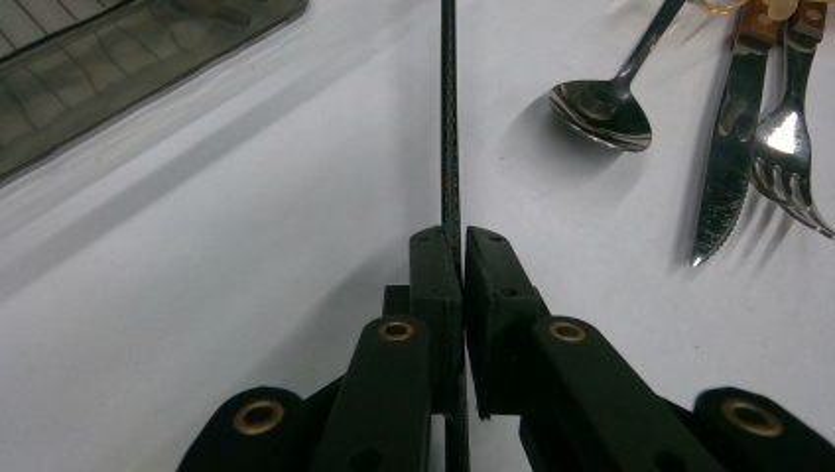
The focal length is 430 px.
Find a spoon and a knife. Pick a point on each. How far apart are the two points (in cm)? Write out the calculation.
Spoon: pixel (595, 103), depth ≈ 14.5 cm
Knife: pixel (723, 191), depth ≈ 13.8 cm
Difference across the image ≈ 5.0 cm
Depth difference = 14.5 − 13.8 = 0.7 cm
Total distance = √(difference across the image² + depth difference²) = √(5.0² + 0.7²) = 5.0 cm
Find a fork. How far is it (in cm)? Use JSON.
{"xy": [780, 179], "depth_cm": 14.5}
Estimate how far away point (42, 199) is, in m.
0.126
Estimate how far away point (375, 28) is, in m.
0.162
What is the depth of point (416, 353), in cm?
6.4
